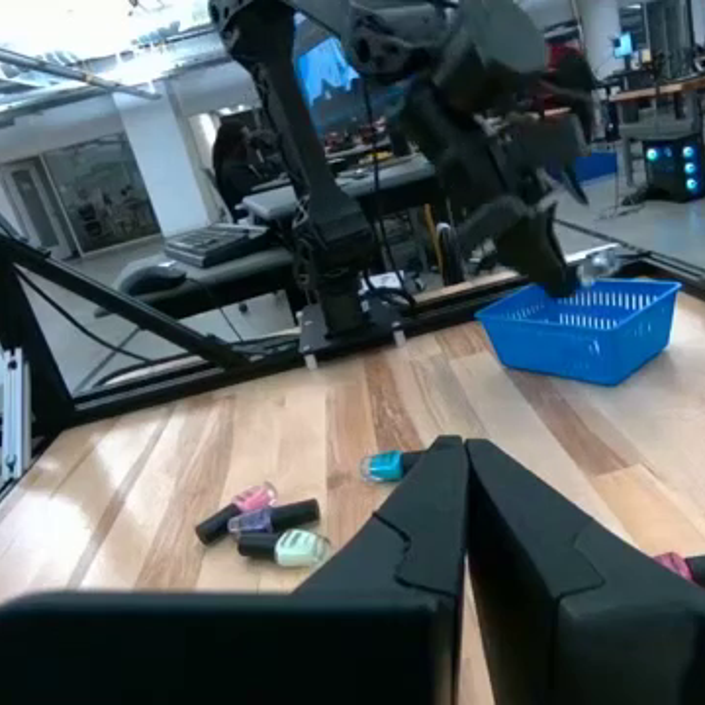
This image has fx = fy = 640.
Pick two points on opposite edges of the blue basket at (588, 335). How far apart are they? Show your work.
Actual span ≈ 15.6 cm
Edge pixels: (488, 332), (668, 332)
Apparent span = 668 - 488 = 180 px
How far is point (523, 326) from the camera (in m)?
0.552
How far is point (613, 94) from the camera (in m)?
4.728
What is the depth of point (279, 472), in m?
0.522
